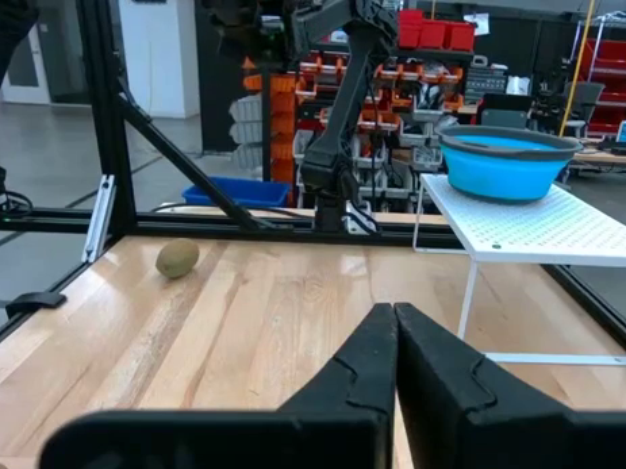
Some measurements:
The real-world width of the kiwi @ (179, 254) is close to 6.4 cm.
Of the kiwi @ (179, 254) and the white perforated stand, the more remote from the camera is the kiwi.
